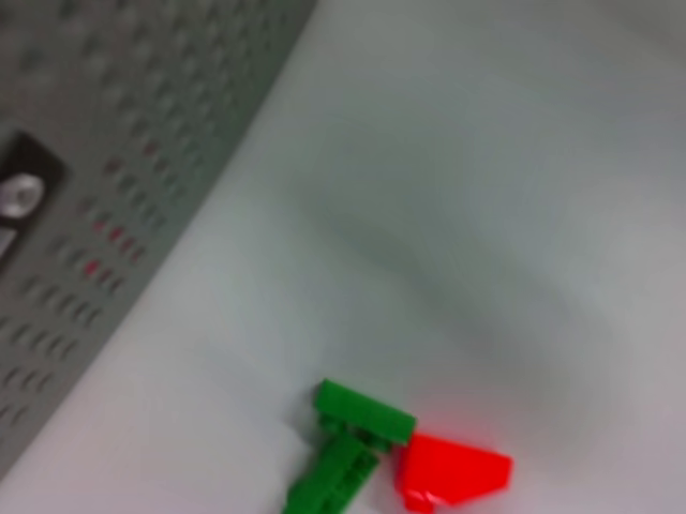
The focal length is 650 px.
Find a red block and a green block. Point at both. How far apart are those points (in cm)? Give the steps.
Red block: at (455, 477), depth ≈ 19.9 cm
Green block: at (349, 450), depth ≈ 20.0 cm
Gap across the image ≈ 3.3 cm
Depth gap = 20.0 - 19.9 = 0.1 cm
Straight-line distance = √(gap across the image² + depth gap²) = √(3.3² + 0.1²) = 3.3 cm
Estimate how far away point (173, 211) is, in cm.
18.9
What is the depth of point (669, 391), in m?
0.22
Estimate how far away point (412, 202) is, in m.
0.23
